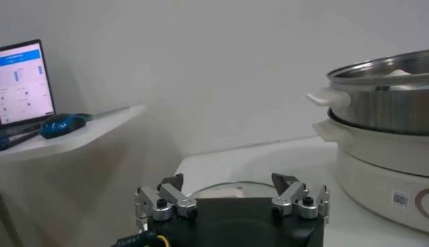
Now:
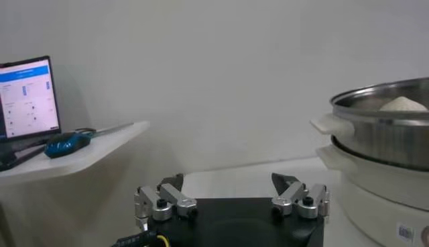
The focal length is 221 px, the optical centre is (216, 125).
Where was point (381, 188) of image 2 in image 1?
[376, 157]
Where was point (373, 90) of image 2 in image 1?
[370, 65]
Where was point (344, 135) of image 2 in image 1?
[340, 105]
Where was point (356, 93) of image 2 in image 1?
[354, 68]
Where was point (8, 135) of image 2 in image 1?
[2, 122]
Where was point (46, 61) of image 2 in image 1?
[37, 45]
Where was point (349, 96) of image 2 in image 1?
[347, 72]
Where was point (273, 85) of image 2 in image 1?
[269, 65]
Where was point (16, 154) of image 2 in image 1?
[10, 137]
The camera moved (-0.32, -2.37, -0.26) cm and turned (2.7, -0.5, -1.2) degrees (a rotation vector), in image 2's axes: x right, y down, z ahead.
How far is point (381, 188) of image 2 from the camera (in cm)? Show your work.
Same point in image 1: (376, 157)
Lens distortion: small
Without the rotation = (376, 157) rotated by (-2.7, 0.5, 1.2) degrees = (379, 171)
Shift in y = 171 - 188 = -17 px
Pixels from centre = 171 - 125 = 46 px
Depth = (focal length * move down - pixels from centre * move ahead) / shift = (221 * (-2.37) - 46 * (-0.26)) / (-17) = (-523.77 - (-11.96)) / (-17) = -511.81 / (-17) = 30.1 cm
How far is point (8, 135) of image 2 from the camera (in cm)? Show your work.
Same point in image 1: (2, 122)
Lens distortion: small
Without the rotation = (2, 122) rotated by (-2.7, 0.5, 1.2) degrees = (6, 128)
Shift in y = 128 - 135 = -7 px, too small to triangulate
Estimated depth ≈ 68.1 cm
